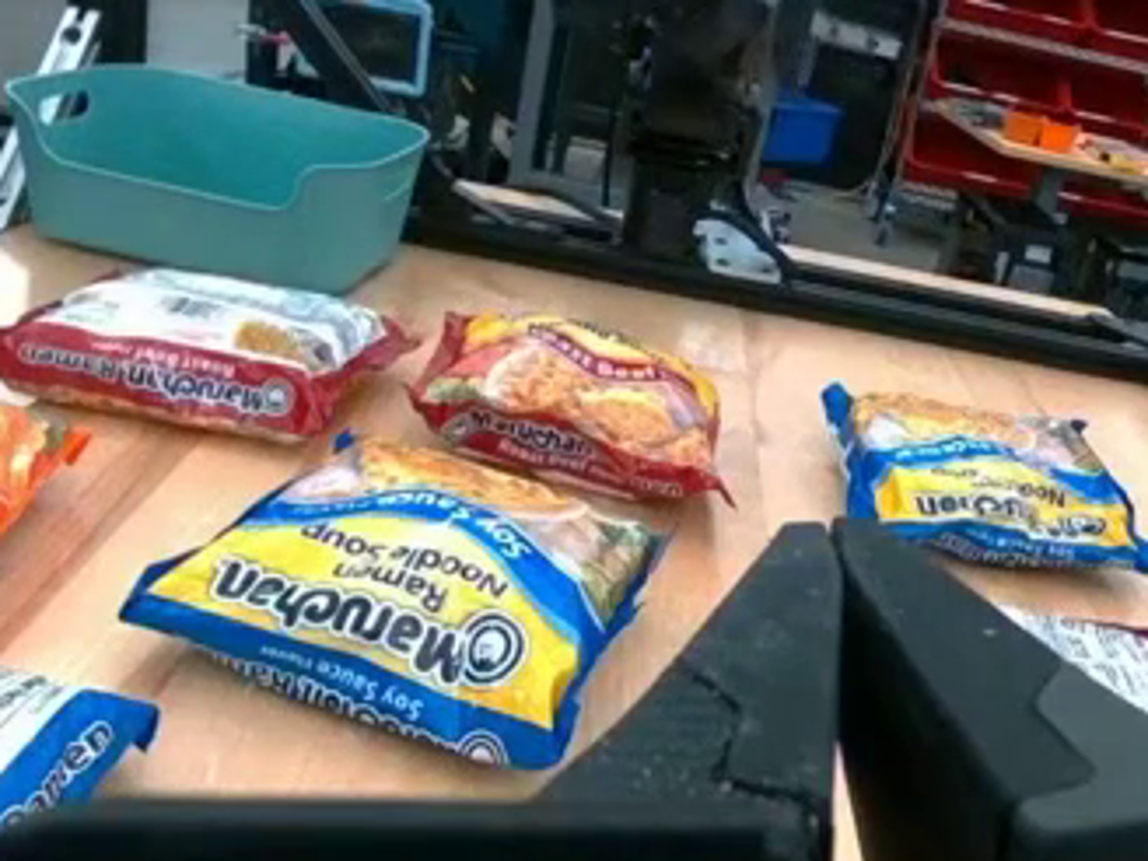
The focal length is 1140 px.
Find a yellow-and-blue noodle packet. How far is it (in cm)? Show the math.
Position in the image: (414, 589)
Endpoints: (233, 527), (600, 654)
Apparent size = sqrt((600 - 233)**2 + (654 - 527)**2) = 388 px
Actual size ~ 12.1 cm
Distance = focal length * actual size / apparent size = 1140 * 12.1 / 388 = 35.6 cm
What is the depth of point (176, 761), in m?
0.300
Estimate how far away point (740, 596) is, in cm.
8.7
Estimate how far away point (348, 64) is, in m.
0.709
